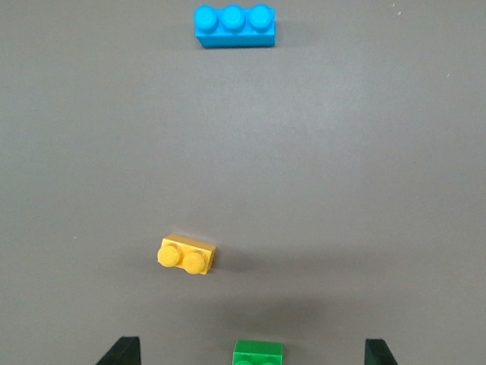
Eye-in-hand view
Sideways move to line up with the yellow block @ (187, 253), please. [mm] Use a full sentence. Laterally, the yellow block @ (187, 253) lies away from the gripper tips by 102 millimeters left.
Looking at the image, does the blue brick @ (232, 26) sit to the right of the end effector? Nope
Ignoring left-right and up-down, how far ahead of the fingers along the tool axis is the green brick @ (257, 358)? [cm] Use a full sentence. The approach-axis offset between the TCP and the green brick @ (257, 358) is 30.3 centimeters.
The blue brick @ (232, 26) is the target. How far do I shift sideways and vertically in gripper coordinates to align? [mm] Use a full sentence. The sideways and vertical offset from the gripper's axis to the blue brick @ (232, 26) is 43 millimeters left and 241 millimeters up.
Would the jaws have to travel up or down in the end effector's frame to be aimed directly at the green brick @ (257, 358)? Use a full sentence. In gripper coordinates, the vertical direction toward the green brick @ (257, 358) is down.
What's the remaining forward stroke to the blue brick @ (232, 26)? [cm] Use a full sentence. Ignoring sideways offset, the blue brick @ (232, 26) is ahead of the fingertips along the approach axis by 29.5 centimeters.
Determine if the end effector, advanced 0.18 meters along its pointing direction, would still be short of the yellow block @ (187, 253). Yep
